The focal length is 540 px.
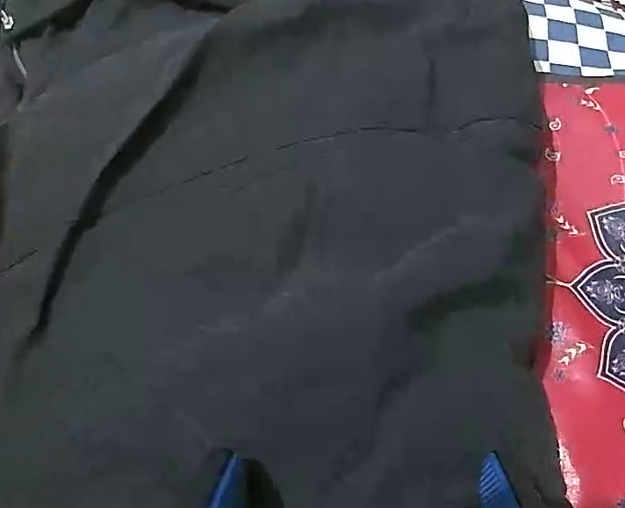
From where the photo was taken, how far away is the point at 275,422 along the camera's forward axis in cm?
13.0

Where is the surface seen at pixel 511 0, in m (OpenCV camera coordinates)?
(0.078, -0.108, 0.194)

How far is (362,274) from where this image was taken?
146 millimetres

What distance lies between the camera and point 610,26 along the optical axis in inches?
8.74

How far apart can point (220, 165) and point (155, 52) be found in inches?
2.48

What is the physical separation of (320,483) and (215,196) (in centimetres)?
9.4

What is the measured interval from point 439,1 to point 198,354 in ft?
0.521

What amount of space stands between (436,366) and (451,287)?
0.022m

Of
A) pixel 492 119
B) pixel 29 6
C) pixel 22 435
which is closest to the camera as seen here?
pixel 22 435

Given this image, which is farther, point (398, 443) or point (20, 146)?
point (20, 146)

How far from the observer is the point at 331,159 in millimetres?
168

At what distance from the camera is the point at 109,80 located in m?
0.196

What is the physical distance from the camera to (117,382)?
0.146m

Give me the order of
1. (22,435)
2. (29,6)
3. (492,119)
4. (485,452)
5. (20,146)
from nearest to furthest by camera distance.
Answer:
1. (485,452)
2. (22,435)
3. (492,119)
4. (20,146)
5. (29,6)

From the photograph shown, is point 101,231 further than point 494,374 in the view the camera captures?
Yes

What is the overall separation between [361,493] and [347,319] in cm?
4.4

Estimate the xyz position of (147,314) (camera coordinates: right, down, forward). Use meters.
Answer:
(-0.050, 0.017, 0.156)

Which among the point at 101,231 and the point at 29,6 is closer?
the point at 101,231

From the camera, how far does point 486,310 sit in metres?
0.139

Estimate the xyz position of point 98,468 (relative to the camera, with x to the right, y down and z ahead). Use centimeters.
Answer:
(-6.2, 5.9, 13.5)

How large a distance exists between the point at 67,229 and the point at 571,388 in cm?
17.2

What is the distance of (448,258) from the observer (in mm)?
143

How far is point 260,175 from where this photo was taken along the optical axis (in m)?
0.169
